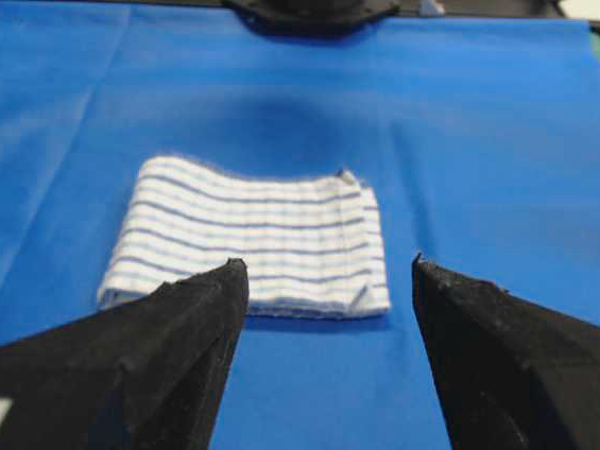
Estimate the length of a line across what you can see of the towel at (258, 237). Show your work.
Actual span ≈ 18.2 cm
Opposite edges: (120, 231), (383, 243)
Apparent span = √((383 − 120)² + (243 − 231)²) = 263 px
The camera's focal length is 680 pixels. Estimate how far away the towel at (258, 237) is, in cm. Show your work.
Depth = focal length × actual span ÷ apparent span = 680 × 18.2 ÷ 263 = 47.1 cm
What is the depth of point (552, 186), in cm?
55.7
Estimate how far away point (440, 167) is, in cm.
57.0
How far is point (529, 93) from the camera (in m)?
0.67
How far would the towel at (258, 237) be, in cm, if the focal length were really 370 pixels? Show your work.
Depth = focal length × actual span ÷ apparent span = 370 × 18.2 ÷ 263 = 25.6 cm
